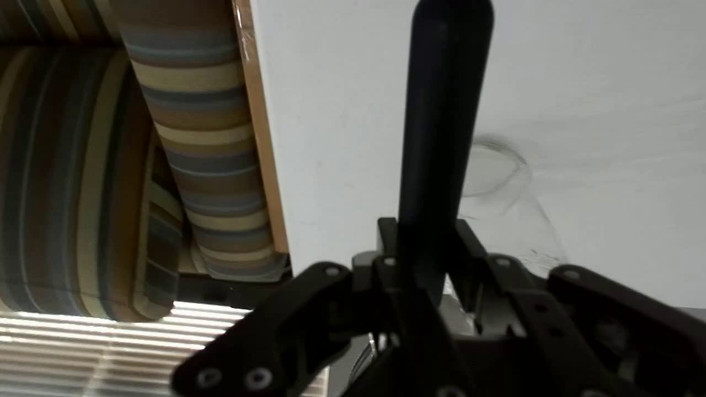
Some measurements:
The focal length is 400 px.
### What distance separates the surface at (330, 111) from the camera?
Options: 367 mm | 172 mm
367 mm

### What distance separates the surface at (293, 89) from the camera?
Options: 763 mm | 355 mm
355 mm

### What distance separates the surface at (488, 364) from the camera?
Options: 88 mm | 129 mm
88 mm

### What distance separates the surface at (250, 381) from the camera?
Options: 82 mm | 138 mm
82 mm

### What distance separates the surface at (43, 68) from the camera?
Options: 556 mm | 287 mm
556 mm

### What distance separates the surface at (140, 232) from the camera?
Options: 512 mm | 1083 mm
512 mm

